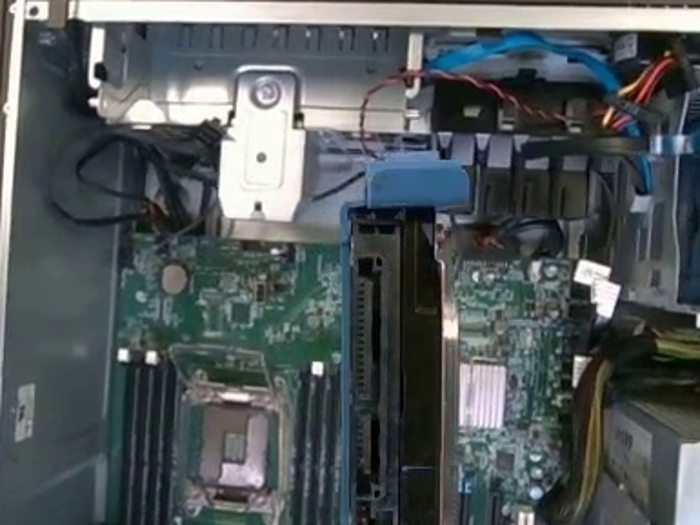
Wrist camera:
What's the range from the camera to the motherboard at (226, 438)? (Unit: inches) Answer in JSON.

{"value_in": 19.4}

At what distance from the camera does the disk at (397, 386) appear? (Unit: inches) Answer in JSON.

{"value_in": 4.7}

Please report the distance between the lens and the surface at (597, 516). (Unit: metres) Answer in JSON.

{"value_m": 0.443}

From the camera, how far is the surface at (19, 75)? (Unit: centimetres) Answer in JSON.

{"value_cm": 36.0}

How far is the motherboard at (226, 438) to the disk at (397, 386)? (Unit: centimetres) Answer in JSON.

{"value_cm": 39.8}

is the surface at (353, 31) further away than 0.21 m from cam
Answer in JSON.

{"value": true}

